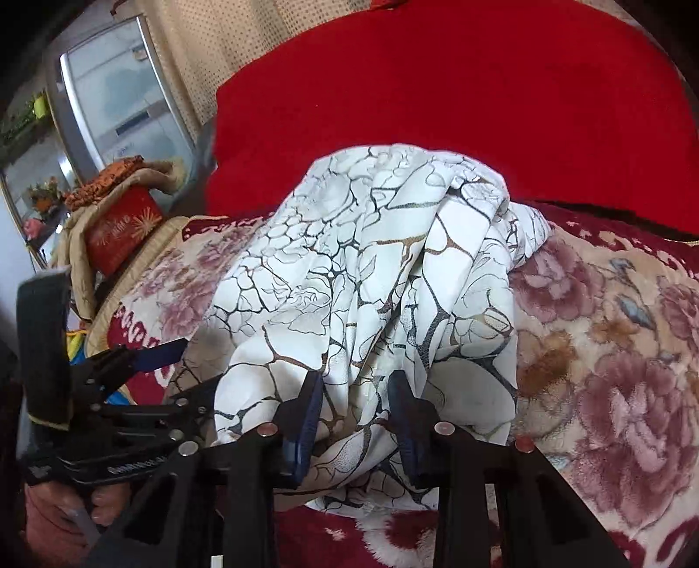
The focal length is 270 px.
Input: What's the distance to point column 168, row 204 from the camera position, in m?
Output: about 0.764 m
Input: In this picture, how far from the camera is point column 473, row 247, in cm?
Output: about 11.2 cm
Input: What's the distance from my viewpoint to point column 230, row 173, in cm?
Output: about 63.1 cm
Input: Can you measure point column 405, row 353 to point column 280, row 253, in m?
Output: about 0.117 m
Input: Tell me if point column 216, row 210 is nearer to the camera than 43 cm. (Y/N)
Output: N
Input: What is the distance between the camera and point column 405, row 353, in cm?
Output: about 10.9 cm
